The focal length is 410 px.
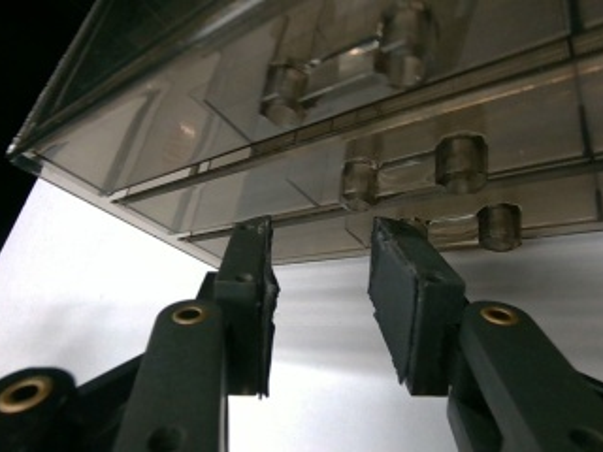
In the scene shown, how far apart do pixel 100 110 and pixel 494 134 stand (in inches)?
3.69

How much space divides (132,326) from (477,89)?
214 mm

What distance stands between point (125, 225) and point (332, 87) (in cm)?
25.1

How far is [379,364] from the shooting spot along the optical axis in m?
0.137

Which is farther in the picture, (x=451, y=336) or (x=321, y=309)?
(x=321, y=309)

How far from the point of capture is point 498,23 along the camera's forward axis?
6.7 cm

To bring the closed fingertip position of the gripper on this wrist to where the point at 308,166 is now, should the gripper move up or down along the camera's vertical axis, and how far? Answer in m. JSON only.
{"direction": "up", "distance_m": 0.022}

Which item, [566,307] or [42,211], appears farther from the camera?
[42,211]

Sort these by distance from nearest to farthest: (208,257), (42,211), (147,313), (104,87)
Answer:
(104,87), (208,257), (147,313), (42,211)

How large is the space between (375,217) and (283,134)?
3.2 cm

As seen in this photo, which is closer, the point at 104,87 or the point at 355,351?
the point at 104,87

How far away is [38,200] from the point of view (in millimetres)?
424

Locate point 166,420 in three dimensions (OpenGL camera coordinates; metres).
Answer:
(-0.015, -0.022, -0.046)

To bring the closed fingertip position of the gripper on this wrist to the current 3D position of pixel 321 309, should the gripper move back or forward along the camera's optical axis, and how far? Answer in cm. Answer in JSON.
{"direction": "forward", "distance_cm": 4.7}

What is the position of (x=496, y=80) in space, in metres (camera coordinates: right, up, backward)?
(0.036, 0.027, -0.077)

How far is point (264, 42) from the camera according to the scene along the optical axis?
76 mm

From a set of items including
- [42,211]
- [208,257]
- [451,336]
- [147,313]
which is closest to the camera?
[451,336]

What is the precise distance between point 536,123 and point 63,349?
0.289m

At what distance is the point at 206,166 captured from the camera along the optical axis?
119 mm

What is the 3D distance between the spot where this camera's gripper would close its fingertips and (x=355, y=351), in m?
0.051

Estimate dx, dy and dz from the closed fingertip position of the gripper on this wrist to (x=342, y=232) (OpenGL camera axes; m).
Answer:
(0.009, 0.004, -0.030)

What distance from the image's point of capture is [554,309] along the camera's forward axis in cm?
11.5

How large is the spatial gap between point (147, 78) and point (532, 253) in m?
0.116

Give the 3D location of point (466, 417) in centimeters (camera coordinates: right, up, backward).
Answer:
(2.7, -3.2, -6.9)

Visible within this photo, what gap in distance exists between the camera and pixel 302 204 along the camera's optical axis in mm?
130

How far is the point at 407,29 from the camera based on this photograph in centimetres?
6.6

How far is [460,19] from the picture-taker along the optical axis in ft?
0.220
